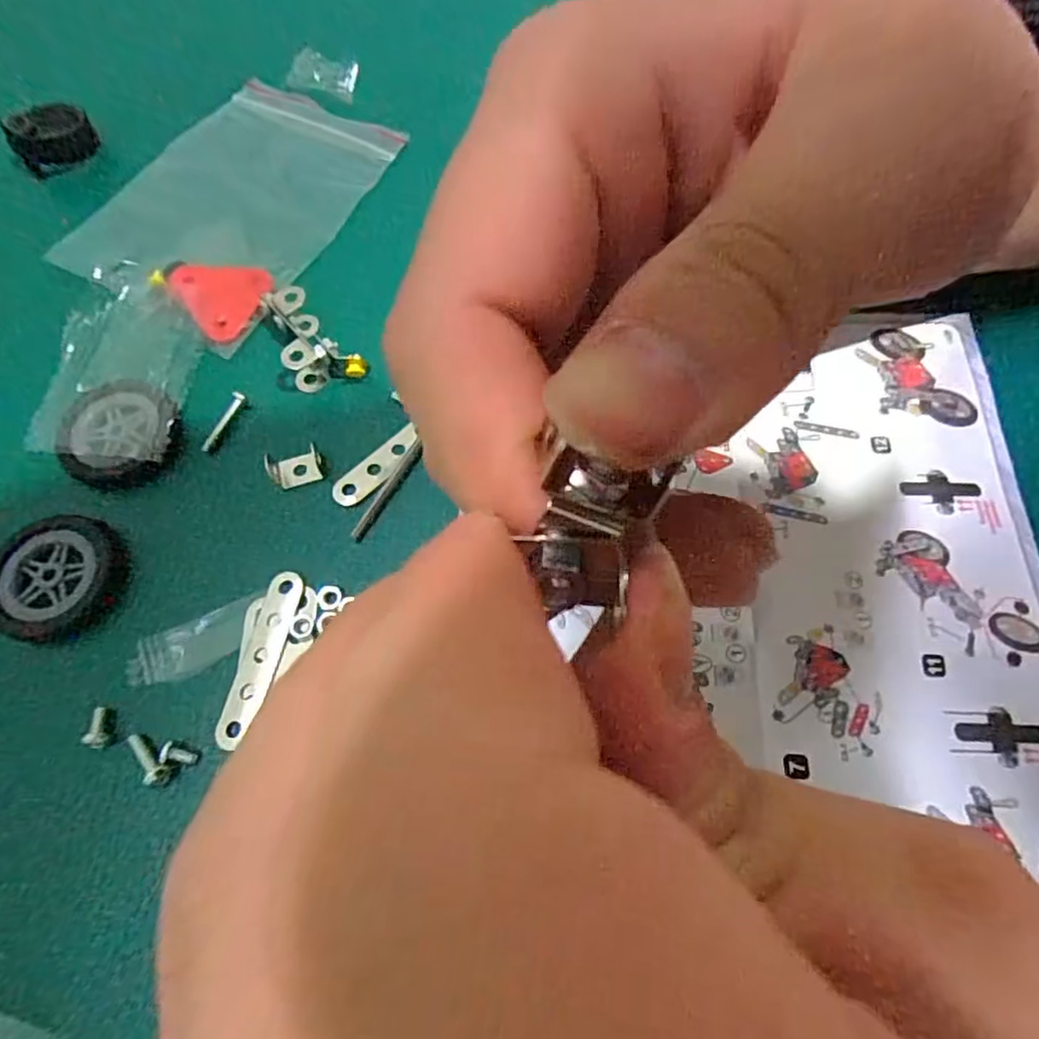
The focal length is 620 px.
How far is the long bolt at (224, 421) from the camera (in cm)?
20.1
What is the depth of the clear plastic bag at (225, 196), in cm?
23.5
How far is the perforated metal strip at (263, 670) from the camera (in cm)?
17.2
